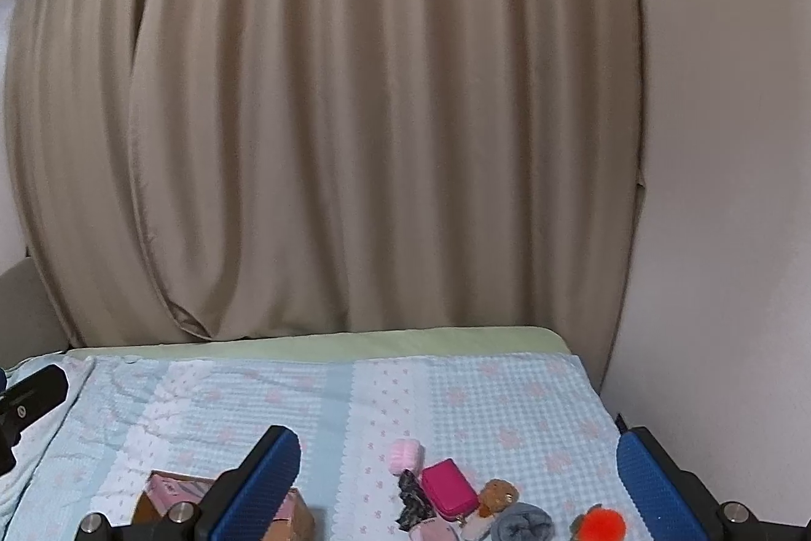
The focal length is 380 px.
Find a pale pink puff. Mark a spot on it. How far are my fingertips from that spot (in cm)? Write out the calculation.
Where the fingertips would meet: pixel (456, 428), depth ≈ 12.9 cm
Pale pink puff: pixel (406, 454), depth ≈ 63.2 cm
Forward = object depth - fingertip depth = 63.2 - 12.9 = 50.3 cm
Right of the fingertips ≈ -8.3 cm
Down from the fingertips ≈ 19.2 cm
Distance = √(forward² + right² + down²) = √(50.3² + (-8.3)² + 19.2²) = 54.5 cm
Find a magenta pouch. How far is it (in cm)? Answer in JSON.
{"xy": [448, 491], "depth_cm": 56.9}
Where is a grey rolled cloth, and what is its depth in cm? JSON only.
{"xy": [522, 530], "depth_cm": 47.7}
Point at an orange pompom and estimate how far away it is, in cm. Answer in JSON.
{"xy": [601, 530], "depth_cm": 47.1}
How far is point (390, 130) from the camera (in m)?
0.80
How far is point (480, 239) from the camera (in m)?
0.96
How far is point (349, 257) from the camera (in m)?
0.95
